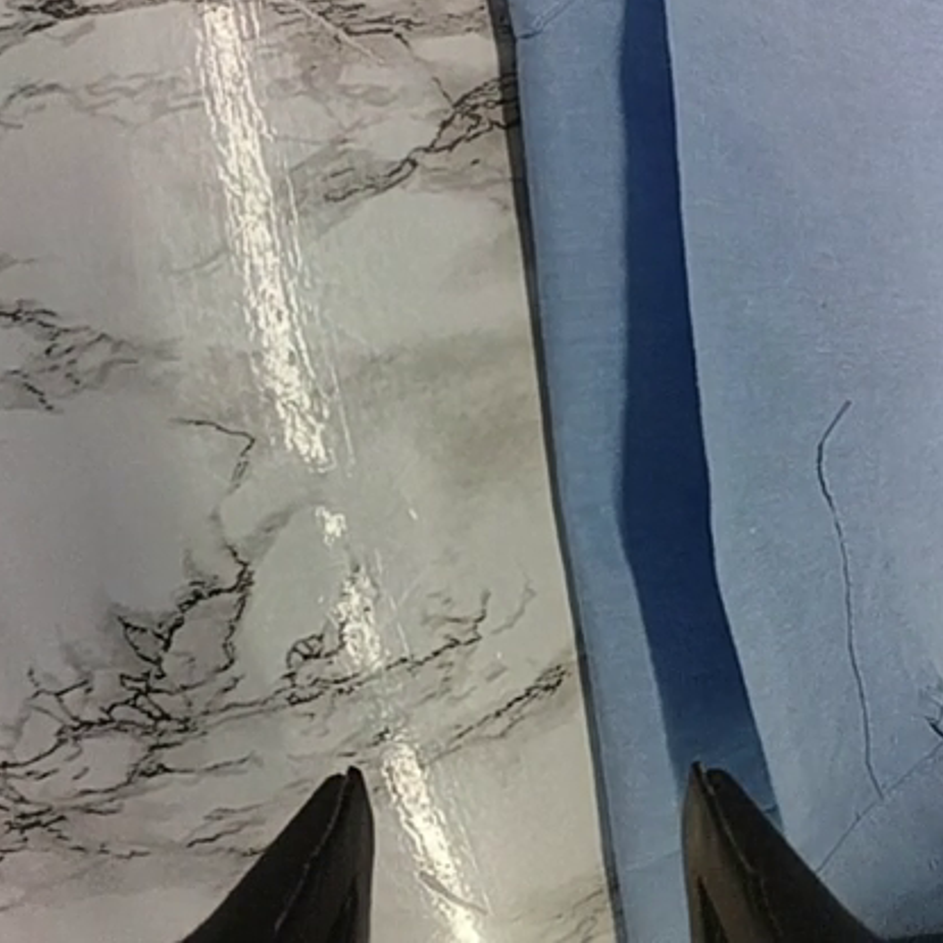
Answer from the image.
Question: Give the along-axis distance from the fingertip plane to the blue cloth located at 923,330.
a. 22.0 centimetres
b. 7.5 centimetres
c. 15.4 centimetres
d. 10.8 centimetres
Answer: c

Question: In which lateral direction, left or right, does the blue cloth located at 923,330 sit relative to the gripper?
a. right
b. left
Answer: a

